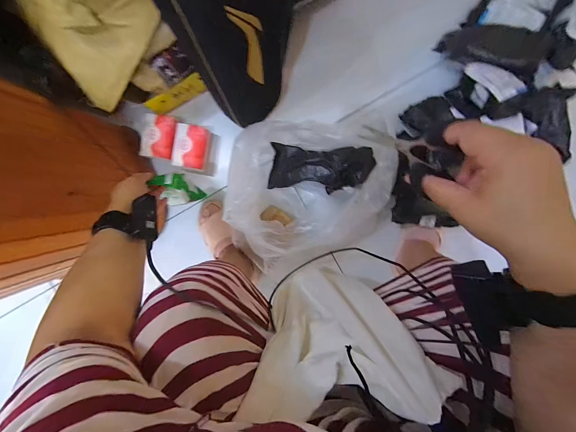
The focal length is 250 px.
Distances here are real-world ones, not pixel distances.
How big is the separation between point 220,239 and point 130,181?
11.04 inches

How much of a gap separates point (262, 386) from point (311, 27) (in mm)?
826

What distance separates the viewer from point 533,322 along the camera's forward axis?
208 millimetres

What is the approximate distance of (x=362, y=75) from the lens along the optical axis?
758 mm

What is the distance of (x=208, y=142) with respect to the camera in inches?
28.90

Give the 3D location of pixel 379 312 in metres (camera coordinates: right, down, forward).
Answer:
(0.143, 0.150, 0.395)

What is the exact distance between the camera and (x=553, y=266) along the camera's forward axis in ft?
0.64

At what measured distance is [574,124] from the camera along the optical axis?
89.1cm

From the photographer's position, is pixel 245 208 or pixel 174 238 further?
pixel 174 238

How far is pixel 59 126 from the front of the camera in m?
0.50

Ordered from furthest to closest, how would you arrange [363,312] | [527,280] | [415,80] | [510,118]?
[415,80] → [510,118] → [363,312] → [527,280]

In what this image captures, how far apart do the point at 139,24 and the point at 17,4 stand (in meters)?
0.28

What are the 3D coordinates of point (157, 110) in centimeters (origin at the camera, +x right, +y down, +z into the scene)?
(-36.3, -29.2, 70.5)

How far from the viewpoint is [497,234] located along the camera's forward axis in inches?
8.62

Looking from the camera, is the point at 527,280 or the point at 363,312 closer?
the point at 527,280

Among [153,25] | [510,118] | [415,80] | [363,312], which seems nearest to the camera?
[363,312]

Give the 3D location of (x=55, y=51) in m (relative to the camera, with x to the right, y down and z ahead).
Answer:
(-0.473, -0.335, 0.516)

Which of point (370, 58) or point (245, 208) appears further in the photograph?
point (370, 58)

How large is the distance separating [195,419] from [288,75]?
0.75 meters

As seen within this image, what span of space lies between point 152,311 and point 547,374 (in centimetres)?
37.3

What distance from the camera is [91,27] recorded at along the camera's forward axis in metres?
0.48

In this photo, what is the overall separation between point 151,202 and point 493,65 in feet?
2.68

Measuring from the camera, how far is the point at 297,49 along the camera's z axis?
689 millimetres
